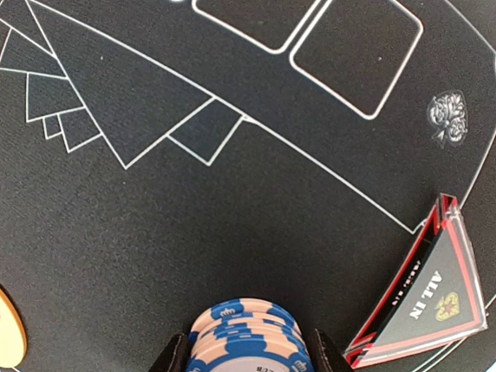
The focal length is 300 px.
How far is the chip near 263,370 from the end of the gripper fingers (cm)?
About 2.1 centimetres.
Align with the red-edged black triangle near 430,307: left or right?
Right.
